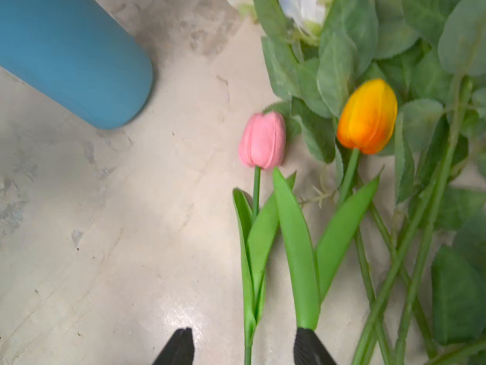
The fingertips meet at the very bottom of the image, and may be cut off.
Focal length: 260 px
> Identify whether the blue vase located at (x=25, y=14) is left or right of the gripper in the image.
left
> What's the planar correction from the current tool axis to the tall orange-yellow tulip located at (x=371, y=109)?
right by 3.2 inches / up by 2.4 inches
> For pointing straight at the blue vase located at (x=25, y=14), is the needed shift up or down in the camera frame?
up
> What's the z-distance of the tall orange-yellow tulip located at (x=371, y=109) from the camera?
about 6.6 inches
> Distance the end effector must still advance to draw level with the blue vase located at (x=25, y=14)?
about 6.1 inches
